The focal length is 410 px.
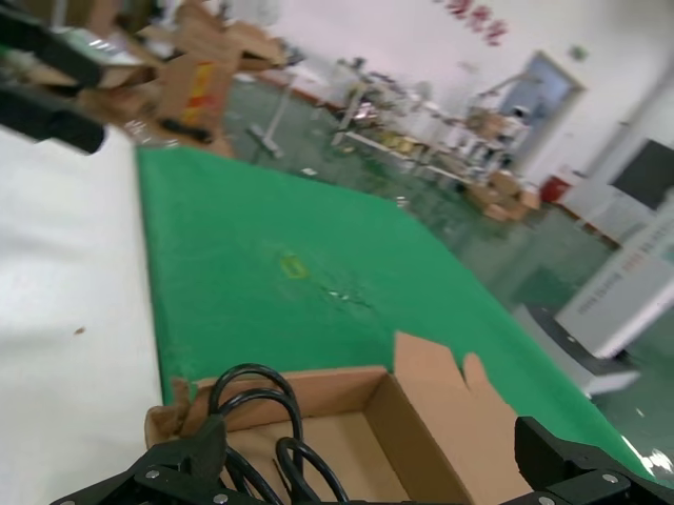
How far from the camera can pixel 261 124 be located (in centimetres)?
378.1

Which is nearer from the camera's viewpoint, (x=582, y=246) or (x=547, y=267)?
(x=547, y=267)

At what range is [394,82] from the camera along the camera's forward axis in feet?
15.352

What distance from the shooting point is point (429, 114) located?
468.4 centimetres

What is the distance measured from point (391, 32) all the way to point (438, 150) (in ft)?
5.011

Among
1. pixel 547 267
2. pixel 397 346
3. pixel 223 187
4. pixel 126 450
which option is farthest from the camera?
pixel 547 267

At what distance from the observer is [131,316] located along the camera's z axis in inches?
14.25

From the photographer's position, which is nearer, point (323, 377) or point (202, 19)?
point (323, 377)

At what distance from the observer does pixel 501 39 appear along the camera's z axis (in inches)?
199.27

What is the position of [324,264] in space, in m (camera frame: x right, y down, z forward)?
(-0.020, 0.014, 0.583)

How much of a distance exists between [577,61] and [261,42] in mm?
5379

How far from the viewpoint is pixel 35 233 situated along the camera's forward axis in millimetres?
389

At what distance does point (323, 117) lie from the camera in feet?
16.013

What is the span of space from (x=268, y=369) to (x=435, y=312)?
15.01 inches

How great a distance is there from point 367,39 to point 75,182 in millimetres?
4749

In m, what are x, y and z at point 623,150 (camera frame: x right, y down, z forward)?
(4.171, -1.525, 5.979)

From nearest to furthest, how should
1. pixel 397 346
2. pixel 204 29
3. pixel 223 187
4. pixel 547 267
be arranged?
pixel 397 346 → pixel 223 187 → pixel 204 29 → pixel 547 267

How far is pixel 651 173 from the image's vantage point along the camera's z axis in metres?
5.597

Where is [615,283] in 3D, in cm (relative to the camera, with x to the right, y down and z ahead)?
(137.4, 14.3, 203.2)

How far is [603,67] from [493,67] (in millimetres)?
1769

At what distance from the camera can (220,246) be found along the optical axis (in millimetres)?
499

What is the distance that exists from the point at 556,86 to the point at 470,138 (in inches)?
63.25

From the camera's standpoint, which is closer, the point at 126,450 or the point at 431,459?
the point at 126,450
